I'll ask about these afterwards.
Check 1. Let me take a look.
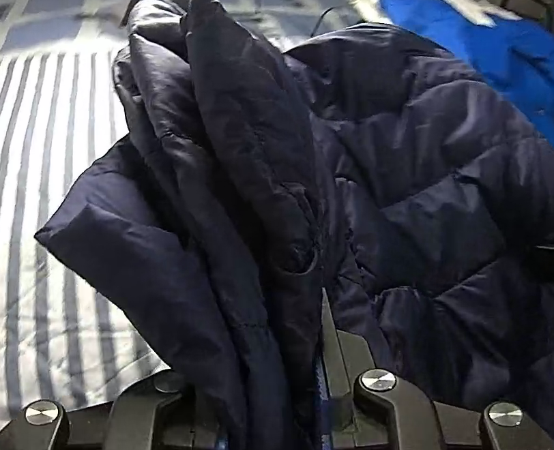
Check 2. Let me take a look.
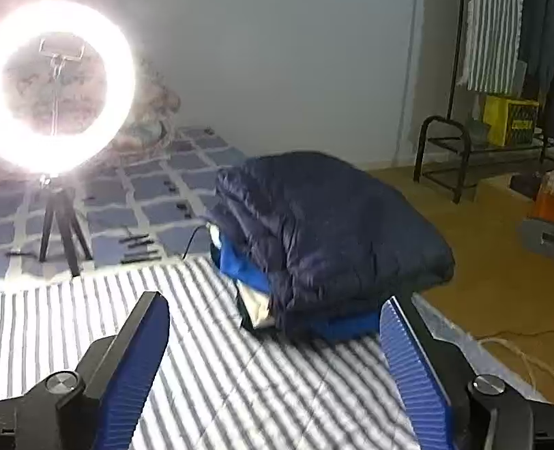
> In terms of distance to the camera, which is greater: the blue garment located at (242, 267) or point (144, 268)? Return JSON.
{"result": "point (144, 268)"}
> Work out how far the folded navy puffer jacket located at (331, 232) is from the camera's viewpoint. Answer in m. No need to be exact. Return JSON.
{"result_m": 0.57}
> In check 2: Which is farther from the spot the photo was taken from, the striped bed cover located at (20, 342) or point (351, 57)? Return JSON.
{"result": "point (351, 57)"}
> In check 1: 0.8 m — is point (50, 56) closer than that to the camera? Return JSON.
{"result": true}
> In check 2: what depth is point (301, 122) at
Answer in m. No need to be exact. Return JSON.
{"result_m": 1.97}
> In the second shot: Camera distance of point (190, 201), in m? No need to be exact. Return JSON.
{"result_m": 1.06}
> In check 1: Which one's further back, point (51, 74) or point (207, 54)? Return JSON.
{"result": "point (51, 74)"}
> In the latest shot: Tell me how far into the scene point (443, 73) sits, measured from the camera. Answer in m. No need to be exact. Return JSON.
{"result_m": 2.22}
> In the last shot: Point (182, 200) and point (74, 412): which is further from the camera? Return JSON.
{"result": "point (182, 200)"}
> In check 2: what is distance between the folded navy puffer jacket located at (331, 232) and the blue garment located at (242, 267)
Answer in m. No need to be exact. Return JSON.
{"result_m": 0.14}
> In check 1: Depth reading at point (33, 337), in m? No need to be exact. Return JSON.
{"result_m": 0.23}
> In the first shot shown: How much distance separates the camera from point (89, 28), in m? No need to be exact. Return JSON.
{"result_m": 0.56}
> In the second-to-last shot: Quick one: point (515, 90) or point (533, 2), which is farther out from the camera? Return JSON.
{"result": "point (533, 2)"}
